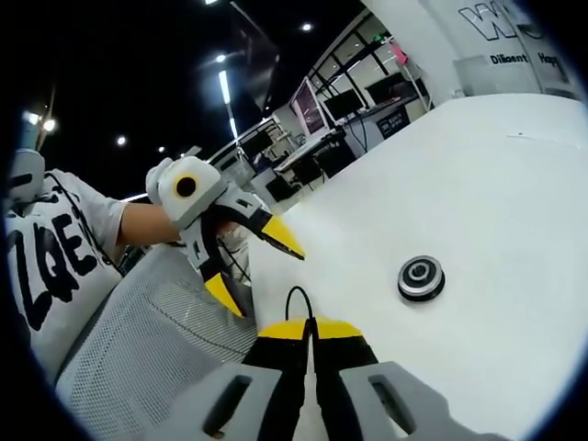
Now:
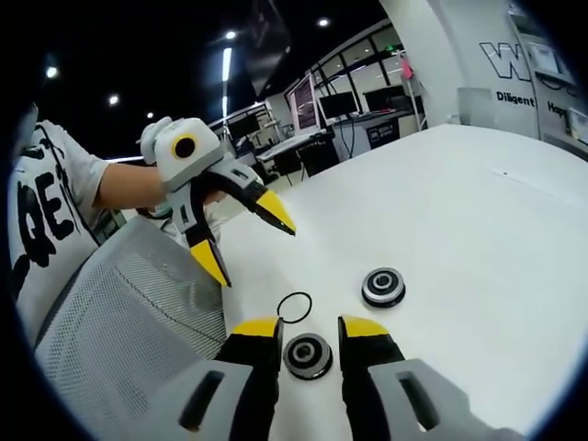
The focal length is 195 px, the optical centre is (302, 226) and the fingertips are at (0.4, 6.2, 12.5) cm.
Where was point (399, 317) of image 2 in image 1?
[440, 309]
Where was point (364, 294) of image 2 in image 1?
[400, 289]
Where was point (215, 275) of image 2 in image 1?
[230, 306]
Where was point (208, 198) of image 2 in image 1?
[221, 230]
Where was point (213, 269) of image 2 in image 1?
[227, 301]
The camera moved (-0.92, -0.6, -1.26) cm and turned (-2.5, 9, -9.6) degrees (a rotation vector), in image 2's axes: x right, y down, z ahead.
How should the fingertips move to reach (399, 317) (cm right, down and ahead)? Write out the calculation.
In image 1: (440, 309)
Lens distortion: too large to triangulate
Depth ≈ 15.1 cm
Right of the camera ≈ 9.0 cm
Down from the camera ≈ 8.5 cm
From the fingertips = (right, down, depth) - fingertips = (9.0, 8.5, 15.1) - (0.4, 6.2, 12.5) = (8.6, 2.3, 2.6) cm
Between the fingers? no
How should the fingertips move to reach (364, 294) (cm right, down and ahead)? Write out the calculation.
In image 1: (400, 289)
Lens distortion: too large to triangulate
Depth ≈ 17.7 cm
Right of the camera ≈ 6.0 cm
Down from the camera ≈ 6.7 cm
From the fingertips = (right, down, depth) - fingertips = (6.0, 6.7, 17.7) - (0.4, 6.2, 12.5) = (5.6, 0.5, 5.2) cm
Between the fingers? no
